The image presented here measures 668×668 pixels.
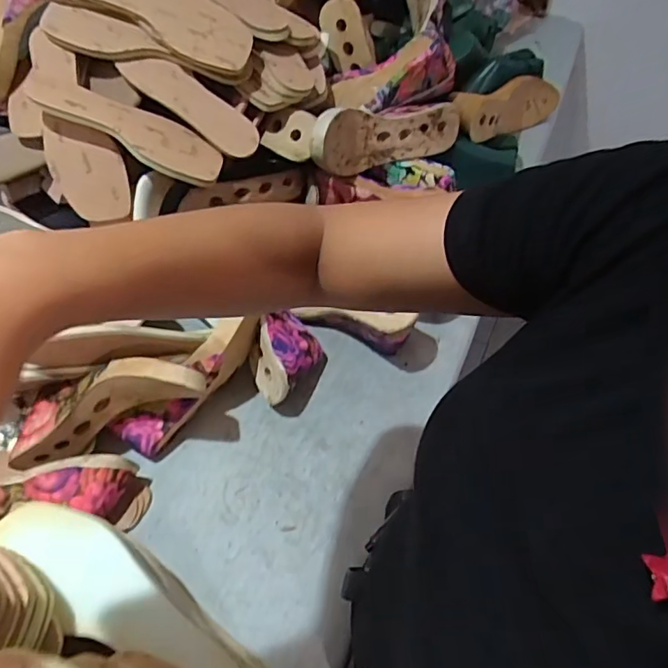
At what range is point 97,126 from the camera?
25.36 inches

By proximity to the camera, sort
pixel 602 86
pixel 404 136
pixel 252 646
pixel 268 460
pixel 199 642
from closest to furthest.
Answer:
pixel 199 642, pixel 252 646, pixel 268 460, pixel 404 136, pixel 602 86

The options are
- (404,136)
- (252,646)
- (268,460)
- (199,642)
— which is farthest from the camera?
(404,136)

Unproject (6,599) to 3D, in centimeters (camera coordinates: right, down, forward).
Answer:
(-20.6, 16.7, 34.4)

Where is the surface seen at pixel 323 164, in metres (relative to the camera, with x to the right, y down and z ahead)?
(-0.013, -0.211, 0.676)

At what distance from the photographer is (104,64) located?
0.668 meters

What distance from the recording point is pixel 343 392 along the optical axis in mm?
691

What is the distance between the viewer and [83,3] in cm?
65.4

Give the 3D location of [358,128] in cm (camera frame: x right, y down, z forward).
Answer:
(3.1, -26.4, 70.1)

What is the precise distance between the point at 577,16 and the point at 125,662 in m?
1.293

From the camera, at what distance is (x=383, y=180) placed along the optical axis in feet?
2.449

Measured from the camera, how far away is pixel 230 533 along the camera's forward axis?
0.600 meters

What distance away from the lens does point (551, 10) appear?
1.090 meters

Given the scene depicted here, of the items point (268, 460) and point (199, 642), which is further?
point (268, 460)

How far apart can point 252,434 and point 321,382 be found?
10.9 centimetres

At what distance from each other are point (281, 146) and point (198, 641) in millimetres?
558

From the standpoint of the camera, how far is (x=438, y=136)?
0.756 m

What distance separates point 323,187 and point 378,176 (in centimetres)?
7.8

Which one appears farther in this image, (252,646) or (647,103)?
(647,103)

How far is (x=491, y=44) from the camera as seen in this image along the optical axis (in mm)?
1044

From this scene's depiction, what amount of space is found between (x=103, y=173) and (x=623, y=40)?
43.07 inches

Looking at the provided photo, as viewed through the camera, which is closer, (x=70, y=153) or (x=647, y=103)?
(x=70, y=153)

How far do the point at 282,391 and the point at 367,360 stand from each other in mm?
130
